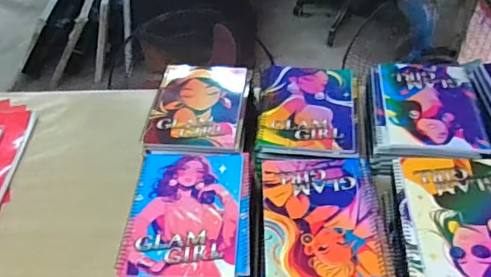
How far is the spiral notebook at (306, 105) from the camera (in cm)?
76.8
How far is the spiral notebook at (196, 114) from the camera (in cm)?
77.8
